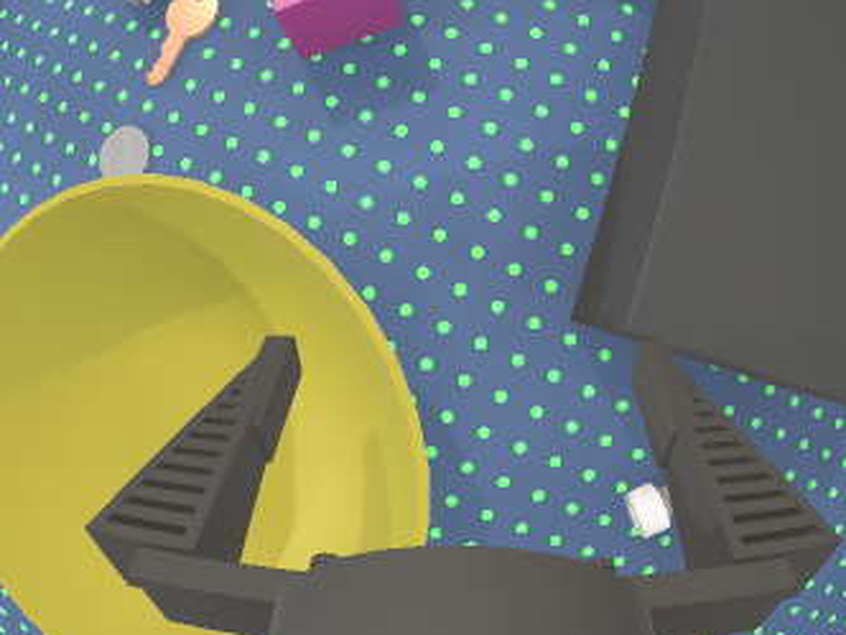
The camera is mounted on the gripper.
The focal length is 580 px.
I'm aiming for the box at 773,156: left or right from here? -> Right
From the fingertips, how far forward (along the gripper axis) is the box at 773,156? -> 3.6 centimeters
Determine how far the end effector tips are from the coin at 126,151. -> 16.2 centimeters
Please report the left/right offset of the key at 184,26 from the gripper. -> Left 11.3 centimeters
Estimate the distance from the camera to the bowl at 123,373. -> 18.9 centimeters
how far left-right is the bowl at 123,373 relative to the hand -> Left 13.1 centimeters
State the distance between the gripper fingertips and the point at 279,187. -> 10.8 centimeters
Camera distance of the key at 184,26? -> 19.4 centimeters
